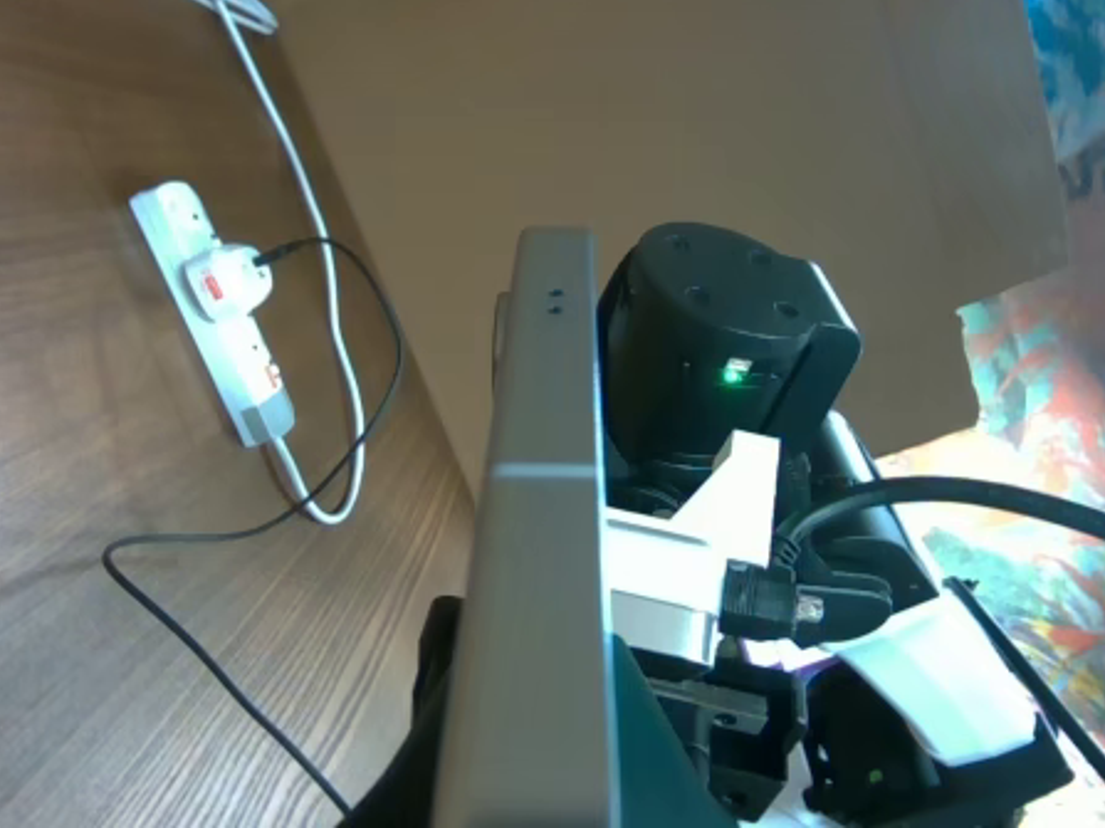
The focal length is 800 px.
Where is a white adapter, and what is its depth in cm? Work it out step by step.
Position in the image: (216, 280)
Edges: (171, 181), (289, 429)
Apparent span = sqrt((289 - 171)^2 + (429 - 181)^2) = 275 px
True span ≈ 20.5 cm
Depth = focal length * true span / apparent span = 800 * 20.5 / 275 = 59.6 cm
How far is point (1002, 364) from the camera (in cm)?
242.8
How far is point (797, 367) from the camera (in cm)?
22.8
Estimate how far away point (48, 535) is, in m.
0.419
